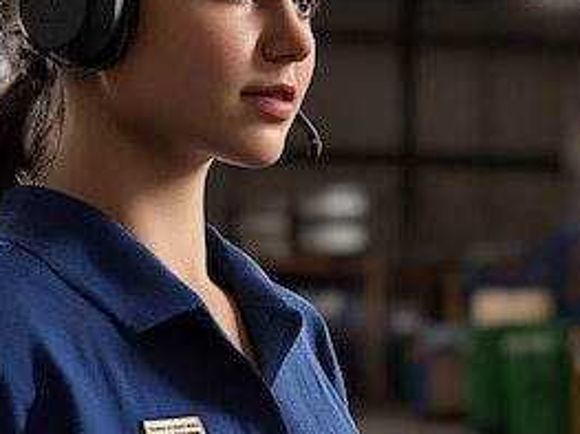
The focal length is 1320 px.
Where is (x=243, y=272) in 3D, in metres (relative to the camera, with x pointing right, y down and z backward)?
(-0.04, 0.05, -1.25)

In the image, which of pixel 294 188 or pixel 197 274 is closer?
pixel 197 274

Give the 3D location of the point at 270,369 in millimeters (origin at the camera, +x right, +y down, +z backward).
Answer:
(-17, 131, -1146)

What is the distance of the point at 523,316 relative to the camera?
14978 millimetres

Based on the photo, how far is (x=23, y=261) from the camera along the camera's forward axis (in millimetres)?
1046

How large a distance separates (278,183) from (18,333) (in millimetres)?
19039

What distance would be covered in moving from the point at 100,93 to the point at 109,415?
11.9 inches

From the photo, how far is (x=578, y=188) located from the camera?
15.0 metres

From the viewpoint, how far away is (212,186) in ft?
62.8

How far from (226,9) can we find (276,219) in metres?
17.0

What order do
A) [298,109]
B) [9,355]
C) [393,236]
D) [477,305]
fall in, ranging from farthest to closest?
[393,236] → [477,305] → [298,109] → [9,355]

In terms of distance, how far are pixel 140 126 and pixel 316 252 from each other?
1705cm

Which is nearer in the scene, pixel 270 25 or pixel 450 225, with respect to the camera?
pixel 270 25

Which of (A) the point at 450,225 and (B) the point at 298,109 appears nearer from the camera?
(B) the point at 298,109

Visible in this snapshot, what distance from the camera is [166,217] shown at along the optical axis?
1.18m

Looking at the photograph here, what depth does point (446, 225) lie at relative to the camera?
19.8 m

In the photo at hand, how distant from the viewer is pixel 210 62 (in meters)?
1.08

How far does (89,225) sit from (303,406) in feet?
0.82

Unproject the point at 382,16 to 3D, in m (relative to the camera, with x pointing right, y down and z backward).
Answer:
(1.37, -2.97, -19.48)

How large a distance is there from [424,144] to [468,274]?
293cm

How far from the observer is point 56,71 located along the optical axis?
4.10 ft

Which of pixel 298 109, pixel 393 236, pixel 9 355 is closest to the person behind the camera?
pixel 9 355

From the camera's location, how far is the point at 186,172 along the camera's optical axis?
3.86 ft
